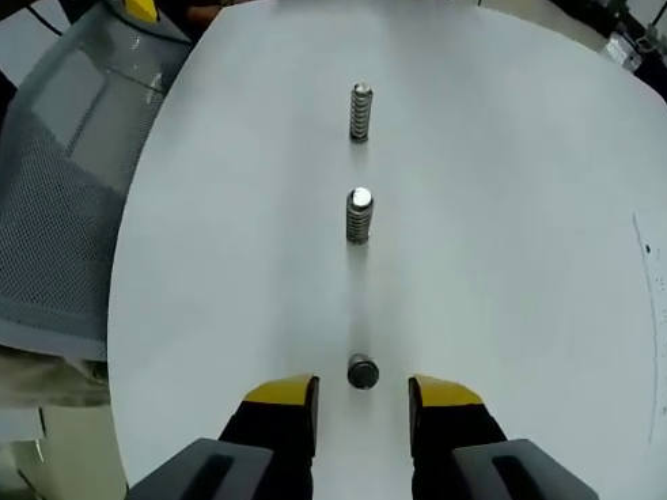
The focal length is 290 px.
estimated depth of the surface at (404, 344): 18.2 centimetres
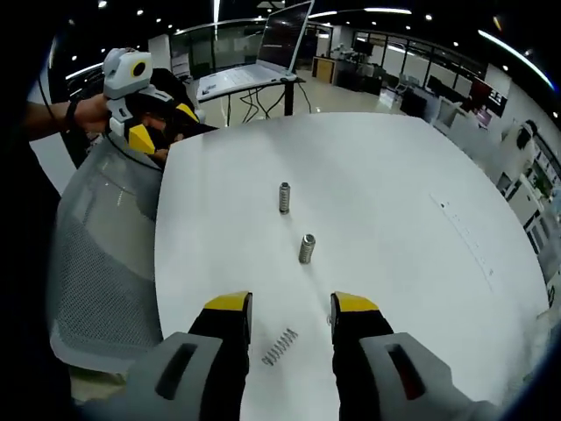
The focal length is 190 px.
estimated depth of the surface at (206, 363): 4.3 centimetres
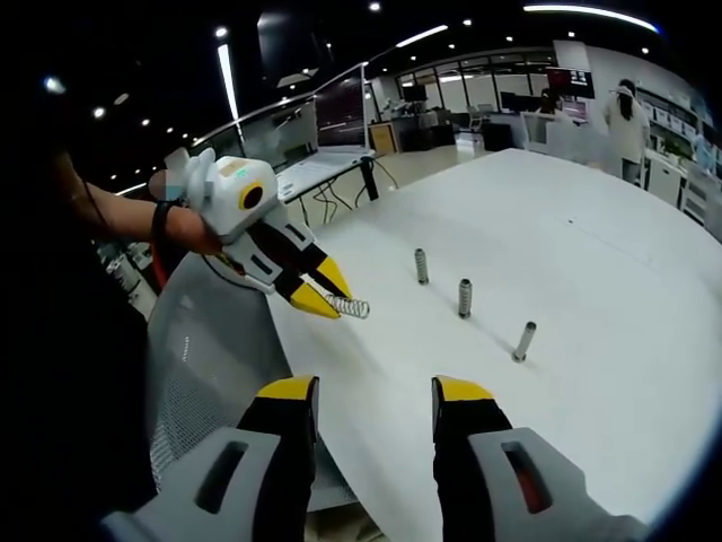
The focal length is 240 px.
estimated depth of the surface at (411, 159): 392.8 centimetres
